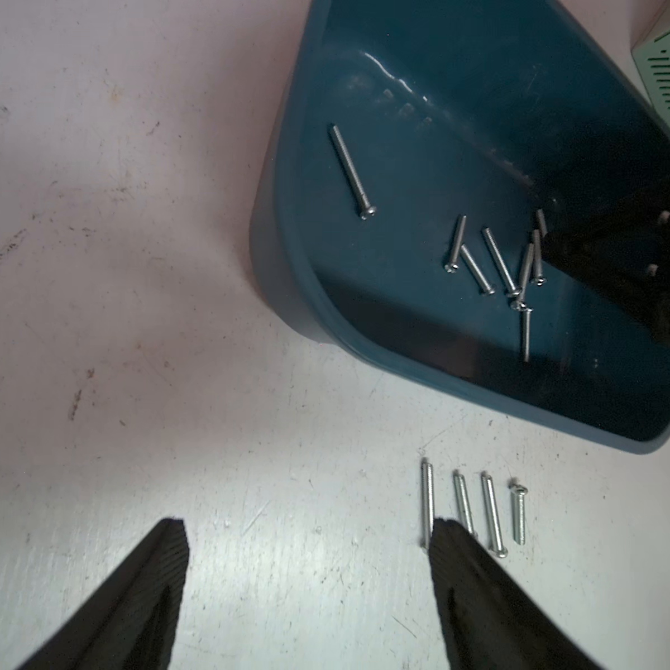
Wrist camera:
Q: What side-to-side motion aligns the claw with the screw at pixel x=365, y=205 in inches?
A: 1.2 right
Q: In the wrist cam view, is the screw at pixel x=365, y=205 up or down from where the gripper points, and by how much in inches?
A: 2.2 up
Q: Find the depth of the screw at pixel x=365, y=205. Use inches.
A: 7.2
